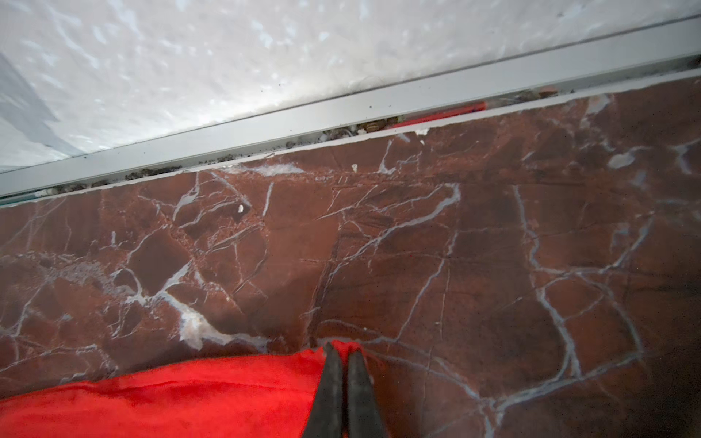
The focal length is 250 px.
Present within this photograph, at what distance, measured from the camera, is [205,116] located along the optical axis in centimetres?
18.9

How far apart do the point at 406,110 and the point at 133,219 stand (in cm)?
20.9

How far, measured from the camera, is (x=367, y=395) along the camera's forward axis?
0.228 ft

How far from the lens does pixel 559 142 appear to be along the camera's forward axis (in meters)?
0.135

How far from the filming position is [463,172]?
143 millimetres

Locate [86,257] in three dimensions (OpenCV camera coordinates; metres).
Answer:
(-0.191, 0.026, 0.183)

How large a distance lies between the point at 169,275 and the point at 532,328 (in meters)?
0.223

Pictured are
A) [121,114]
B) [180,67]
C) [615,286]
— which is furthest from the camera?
[121,114]

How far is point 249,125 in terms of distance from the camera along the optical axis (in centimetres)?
19.1

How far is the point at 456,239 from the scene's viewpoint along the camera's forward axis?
140 millimetres

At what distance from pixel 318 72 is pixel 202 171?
0.102 m

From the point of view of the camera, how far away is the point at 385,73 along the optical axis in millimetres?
168

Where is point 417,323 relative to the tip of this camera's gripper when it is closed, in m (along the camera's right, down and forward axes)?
(0.043, 0.004, 0.044)

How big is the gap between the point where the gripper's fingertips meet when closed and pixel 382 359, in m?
0.057

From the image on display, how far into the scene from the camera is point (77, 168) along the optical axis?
21.6 centimetres

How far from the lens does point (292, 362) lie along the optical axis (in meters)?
0.143

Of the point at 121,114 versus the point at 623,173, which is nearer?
the point at 623,173

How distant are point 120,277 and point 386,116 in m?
0.217

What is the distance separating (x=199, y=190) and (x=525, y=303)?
0.689 feet

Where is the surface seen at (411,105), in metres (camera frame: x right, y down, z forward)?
(0.048, -0.074, 0.170)

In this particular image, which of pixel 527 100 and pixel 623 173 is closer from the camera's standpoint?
pixel 623 173

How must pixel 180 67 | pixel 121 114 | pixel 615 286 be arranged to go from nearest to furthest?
pixel 615 286
pixel 180 67
pixel 121 114

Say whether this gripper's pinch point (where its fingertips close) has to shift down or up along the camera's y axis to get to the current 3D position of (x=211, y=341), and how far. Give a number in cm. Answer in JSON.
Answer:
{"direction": "down", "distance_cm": 2.3}

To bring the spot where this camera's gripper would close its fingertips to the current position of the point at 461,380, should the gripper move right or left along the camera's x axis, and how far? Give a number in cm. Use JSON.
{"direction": "right", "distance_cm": 6.5}

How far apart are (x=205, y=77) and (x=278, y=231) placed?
0.333 feet

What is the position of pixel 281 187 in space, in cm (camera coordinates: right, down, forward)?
(-4.0, -2.0, 16.1)
